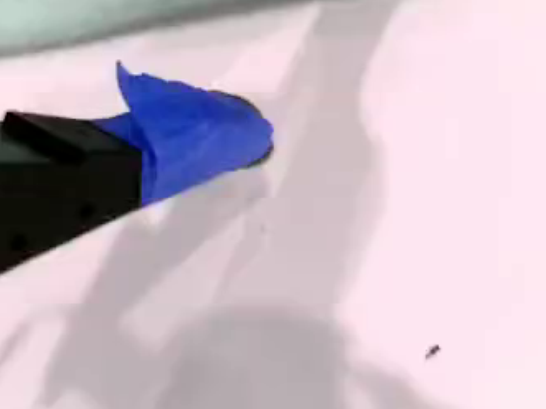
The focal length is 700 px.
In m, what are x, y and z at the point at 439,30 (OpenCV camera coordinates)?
(0.036, -0.042, 0.149)

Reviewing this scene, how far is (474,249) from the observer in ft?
0.448

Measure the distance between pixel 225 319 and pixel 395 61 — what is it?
0.073 meters

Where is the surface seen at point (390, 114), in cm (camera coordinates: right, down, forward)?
(2.5, -2.2, 15.1)

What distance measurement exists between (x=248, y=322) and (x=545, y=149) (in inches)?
2.93

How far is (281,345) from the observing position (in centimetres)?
15.4

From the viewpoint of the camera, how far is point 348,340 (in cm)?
14.6

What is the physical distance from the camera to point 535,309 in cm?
12.9

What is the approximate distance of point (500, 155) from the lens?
0.137 metres

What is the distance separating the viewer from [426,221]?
14.2cm

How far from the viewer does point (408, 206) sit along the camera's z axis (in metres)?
0.145

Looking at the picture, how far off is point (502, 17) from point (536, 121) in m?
0.027

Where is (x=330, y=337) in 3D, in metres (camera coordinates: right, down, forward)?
(0.012, 0.029, 0.148)

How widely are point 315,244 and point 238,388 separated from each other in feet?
0.118

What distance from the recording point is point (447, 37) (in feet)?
0.485

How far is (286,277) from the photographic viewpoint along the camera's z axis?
0.156m
